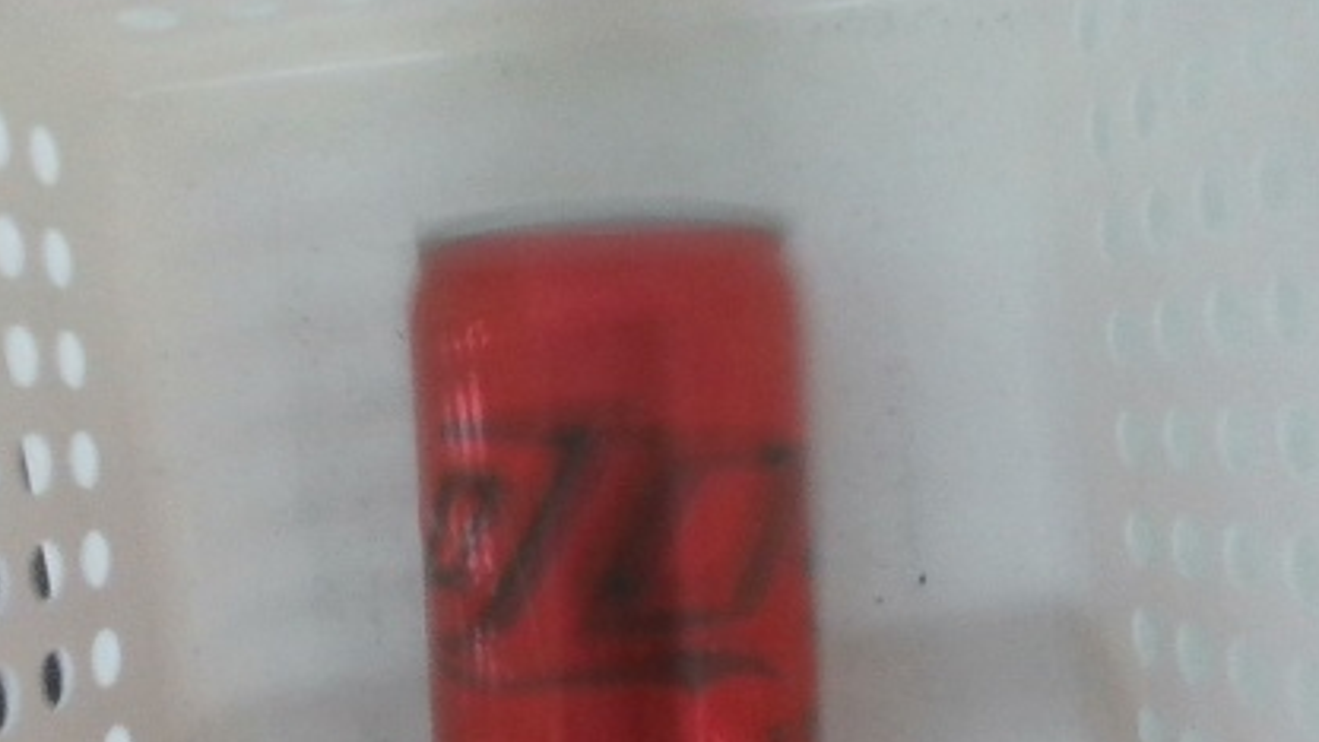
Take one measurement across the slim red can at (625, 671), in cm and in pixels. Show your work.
Physical size ≈ 5.2 cm
Opposite edges: (432, 682), (815, 662)
Size in pixels = √((815 - 432)² + (682 - 662)²) = 384 px
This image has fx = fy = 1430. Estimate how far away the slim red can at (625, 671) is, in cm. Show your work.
Distance from the camera = focal length × physical size / size in pixels = 1430 × 5.2 / 384 = 19.4 cm
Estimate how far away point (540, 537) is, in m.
0.183
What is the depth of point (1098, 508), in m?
0.226
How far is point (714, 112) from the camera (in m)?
0.217
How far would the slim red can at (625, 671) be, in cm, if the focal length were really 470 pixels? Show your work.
Distance from the camera = focal length × physical size / size in pixels = 470 × 5.2 / 384 = 6.4 cm
